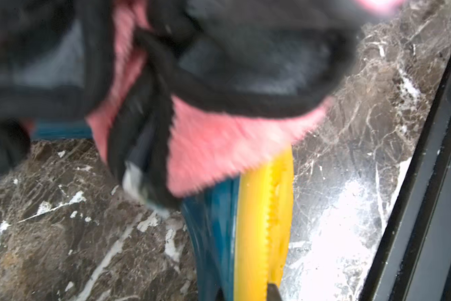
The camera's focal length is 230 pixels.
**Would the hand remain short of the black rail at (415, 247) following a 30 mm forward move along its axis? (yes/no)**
yes

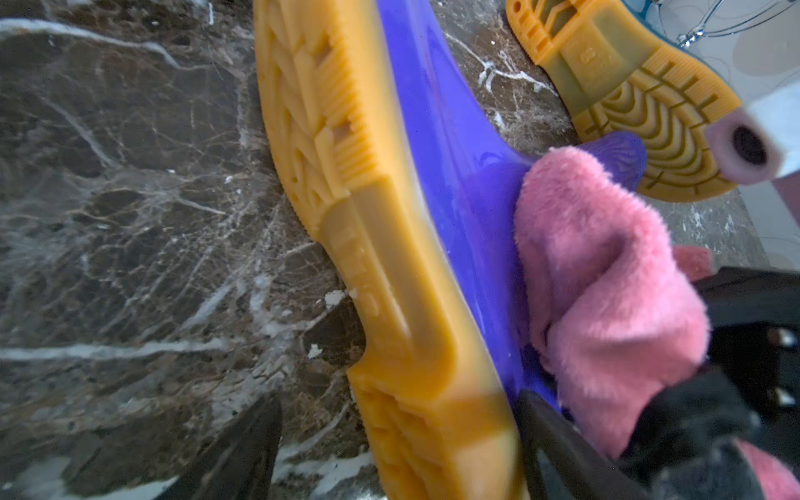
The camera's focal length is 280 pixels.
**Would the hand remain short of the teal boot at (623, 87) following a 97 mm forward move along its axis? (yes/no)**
yes

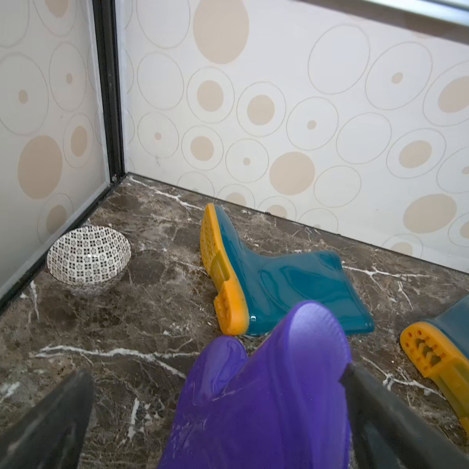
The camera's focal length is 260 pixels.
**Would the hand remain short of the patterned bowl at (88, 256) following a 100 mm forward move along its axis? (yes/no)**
yes

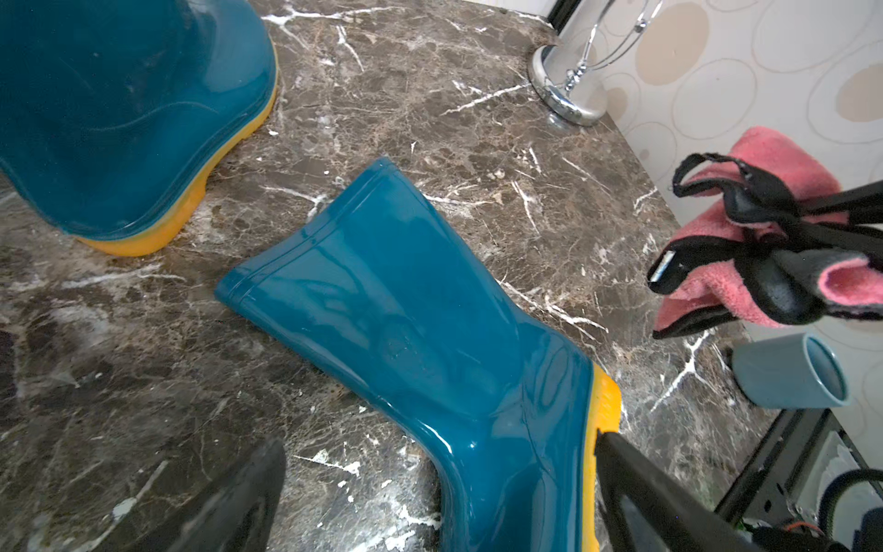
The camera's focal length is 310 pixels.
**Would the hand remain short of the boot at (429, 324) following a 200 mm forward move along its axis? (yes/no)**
no

